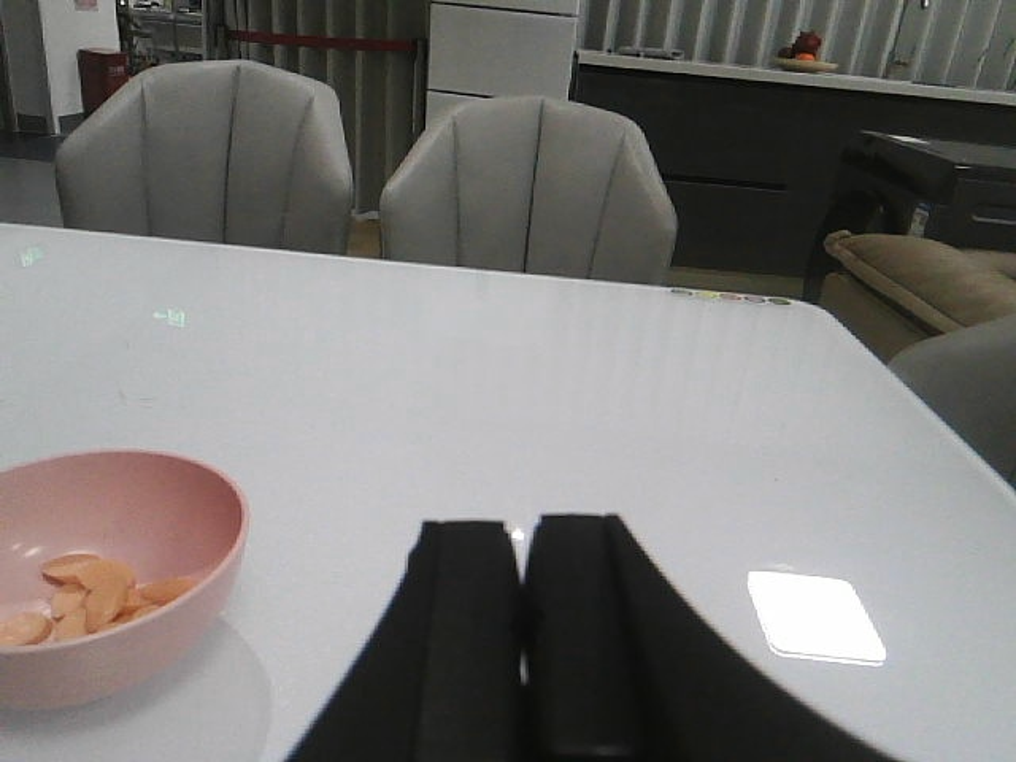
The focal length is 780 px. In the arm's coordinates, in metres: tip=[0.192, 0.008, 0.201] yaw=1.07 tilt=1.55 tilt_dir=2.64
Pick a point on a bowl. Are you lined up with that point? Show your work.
Bowl: pixel (96, 669)
Spot straight below the gripper: (523, 577)
Gap right in the picture: about -0.143 m
Gap up in the picture: about 0.122 m (measured in the arm's xy plane; from this camera angle, the point appears below the landing spot)
Picture right, in the arm's axes = (cos(yaw), sin(yaw)) = (cos(1.07), sin(1.07)) = (0.480, 0.877)
Picture up, in the arm's axes = (-sin(yaw), cos(yaw)) = (-0.877, 0.480)
Move = gap right * picture right + gap up * picture up = -0.143 * (0.480, 0.877) + 0.122 * (-0.877, 0.480) = (-0.176, -0.067) m
Target = tip + move = (0.192, 0.008) + (-0.176, -0.067) = (0.016, -0.059) m
Distance to move = sqrt((-0.176)^2 + (-0.067)^2) = 0.188 m
Lined up (within 0.02 m)? 0.188 >= 0.02, so no
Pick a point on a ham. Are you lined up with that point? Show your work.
Ham: pixel (88, 596)
Spot straight below the gripper: (523, 577)
Gap right in the picture: about -0.183 m
Gap up in the picture: about 0.191 m (measured in the arm's xy plane; from this camera angle, the point appears below the landing spot)
Picture right, in the arm's axes = (cos(yaw), sin(yaw)) = (cos(1.07), sin(1.07)) = (0.480, 0.877)
Picture up, in the arm's axes = (-sin(yaw), cos(yaw)) = (-0.877, 0.480)
Move = gap right * picture right + gap up * picture up = -0.183 * (0.480, 0.877) + 0.191 * (-0.877, 0.480) = (-0.255, -0.069) m
Target = tip + move = (0.192, 0.008) + (-0.255, -0.069) = (-0.063, -0.061) m
Distance to move = sqrt((-0.255)^2 + (-0.069)^2) = 0.264 m
Lined up (within 0.02 m)? 0.264 >= 0.02, so no
